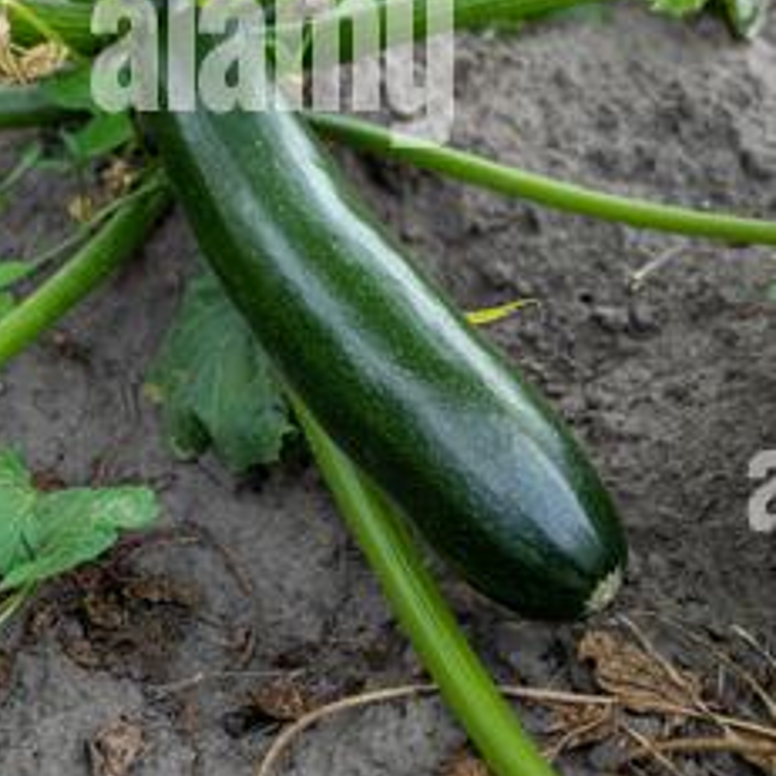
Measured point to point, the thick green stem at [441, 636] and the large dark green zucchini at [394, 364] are 10 centimetres apart.
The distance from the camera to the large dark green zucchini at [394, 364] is 115 centimetres.
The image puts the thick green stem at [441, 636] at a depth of 113 centimetres.
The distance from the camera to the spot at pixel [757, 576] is 117 centimetres.
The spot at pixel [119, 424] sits 127 centimetres from the camera.
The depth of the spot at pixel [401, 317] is 116 centimetres.
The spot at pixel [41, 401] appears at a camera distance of 128 centimetres.
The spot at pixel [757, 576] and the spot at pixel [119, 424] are 28 centimetres apart.
